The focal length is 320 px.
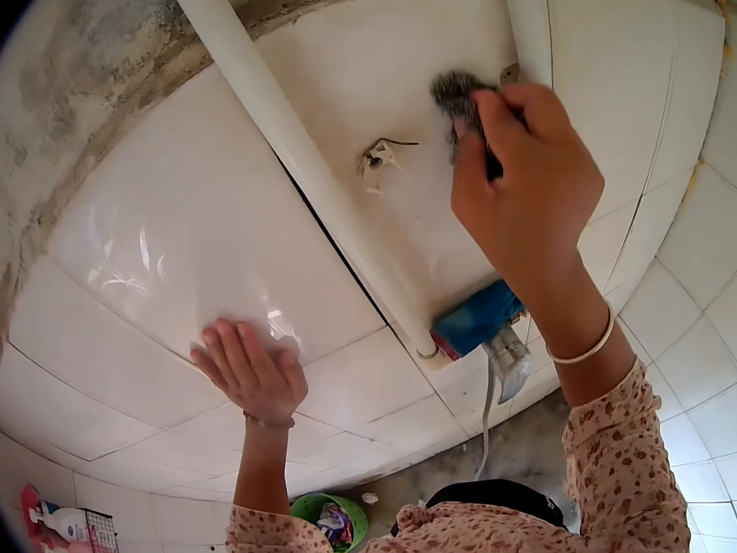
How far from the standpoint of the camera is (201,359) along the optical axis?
27.8cm

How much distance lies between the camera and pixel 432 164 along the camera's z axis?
0.212 meters

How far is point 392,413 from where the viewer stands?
0.588 meters

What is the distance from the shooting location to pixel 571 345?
0.192 meters

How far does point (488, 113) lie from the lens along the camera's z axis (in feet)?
0.480

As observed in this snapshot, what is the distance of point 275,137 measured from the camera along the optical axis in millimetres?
153

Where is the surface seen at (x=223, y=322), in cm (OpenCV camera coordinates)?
(-13.0, 3.9, 25.6)

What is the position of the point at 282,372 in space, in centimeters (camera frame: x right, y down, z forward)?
(-9.3, 10.0, 31.5)

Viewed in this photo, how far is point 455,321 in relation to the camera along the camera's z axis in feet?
1.114

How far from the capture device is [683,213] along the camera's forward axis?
1.233 ft

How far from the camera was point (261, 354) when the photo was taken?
286 millimetres

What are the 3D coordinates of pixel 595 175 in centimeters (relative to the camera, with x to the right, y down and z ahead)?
(12.7, -6.0, 14.0)
